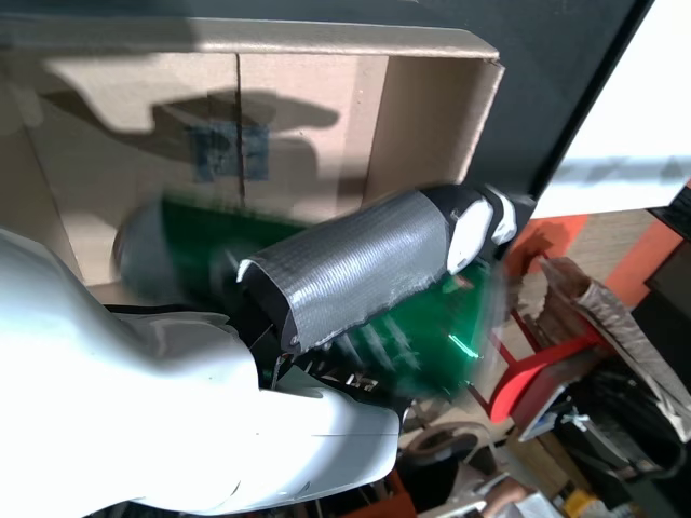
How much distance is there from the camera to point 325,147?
27.5 centimetres

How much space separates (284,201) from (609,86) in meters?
0.268

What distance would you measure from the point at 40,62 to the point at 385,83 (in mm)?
178

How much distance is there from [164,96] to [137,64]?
0.019 m

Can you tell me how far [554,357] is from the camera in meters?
1.479

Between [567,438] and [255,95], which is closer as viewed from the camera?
[255,95]

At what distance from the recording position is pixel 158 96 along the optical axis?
0.734 feet

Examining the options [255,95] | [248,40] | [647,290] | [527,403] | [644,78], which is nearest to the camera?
[248,40]

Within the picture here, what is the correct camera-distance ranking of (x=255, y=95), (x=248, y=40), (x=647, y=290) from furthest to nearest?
(x=647, y=290)
(x=255, y=95)
(x=248, y=40)

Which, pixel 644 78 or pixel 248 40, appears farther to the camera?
pixel 644 78

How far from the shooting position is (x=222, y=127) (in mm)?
245

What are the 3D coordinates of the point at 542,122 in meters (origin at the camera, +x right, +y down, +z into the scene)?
(0.155, -0.112, 0.336)

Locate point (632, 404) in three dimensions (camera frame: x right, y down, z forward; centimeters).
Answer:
(88.1, 44.2, 130.4)

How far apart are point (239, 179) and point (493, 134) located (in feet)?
0.648

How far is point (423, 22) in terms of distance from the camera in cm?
25.3

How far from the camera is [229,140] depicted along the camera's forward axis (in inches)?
9.90

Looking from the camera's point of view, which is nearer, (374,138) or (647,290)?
(374,138)

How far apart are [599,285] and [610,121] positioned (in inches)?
52.57

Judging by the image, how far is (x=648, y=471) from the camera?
1.262 m

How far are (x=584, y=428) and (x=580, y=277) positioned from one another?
59.5 centimetres

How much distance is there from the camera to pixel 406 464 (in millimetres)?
1950

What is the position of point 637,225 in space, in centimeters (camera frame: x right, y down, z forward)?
(127.4, -16.4, 185.1)

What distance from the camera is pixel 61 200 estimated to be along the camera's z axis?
0.803 ft
